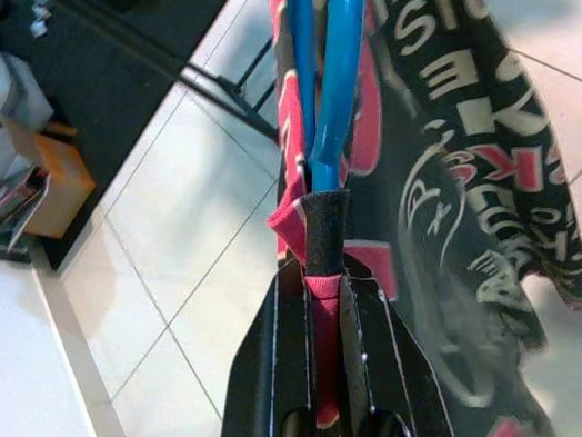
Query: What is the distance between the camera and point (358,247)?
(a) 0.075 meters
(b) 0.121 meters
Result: b
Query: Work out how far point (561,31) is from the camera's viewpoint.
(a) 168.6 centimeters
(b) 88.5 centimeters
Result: b
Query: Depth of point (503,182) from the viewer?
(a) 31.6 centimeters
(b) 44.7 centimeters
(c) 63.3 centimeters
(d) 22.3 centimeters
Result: a
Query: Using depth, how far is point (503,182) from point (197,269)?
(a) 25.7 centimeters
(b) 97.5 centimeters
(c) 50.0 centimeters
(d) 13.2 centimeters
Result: b
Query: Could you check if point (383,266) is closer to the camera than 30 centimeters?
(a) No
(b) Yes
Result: b
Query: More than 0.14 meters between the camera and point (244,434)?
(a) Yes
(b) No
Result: b
